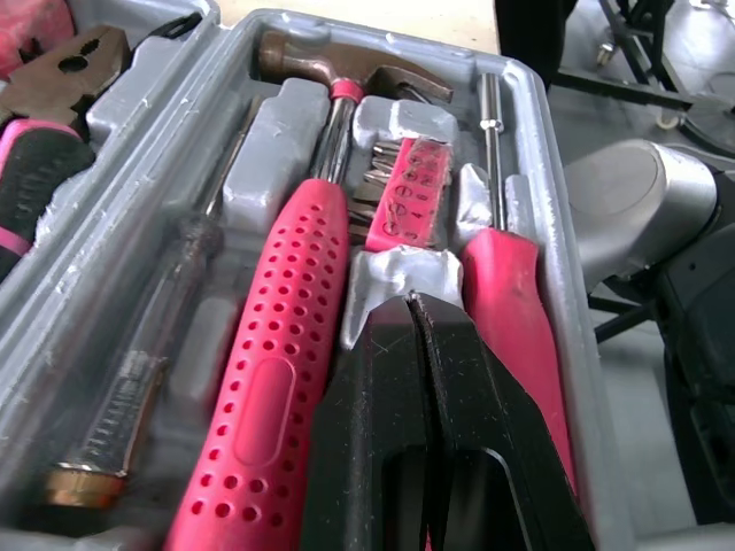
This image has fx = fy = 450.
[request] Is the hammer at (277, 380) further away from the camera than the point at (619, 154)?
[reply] Nope
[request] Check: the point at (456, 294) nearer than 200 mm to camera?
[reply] Yep
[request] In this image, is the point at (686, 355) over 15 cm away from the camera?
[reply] Yep
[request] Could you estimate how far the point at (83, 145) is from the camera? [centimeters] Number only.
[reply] 12.5
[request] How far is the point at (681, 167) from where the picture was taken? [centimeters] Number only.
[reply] 26.7
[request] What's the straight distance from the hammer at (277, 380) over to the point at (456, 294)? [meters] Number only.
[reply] 0.050
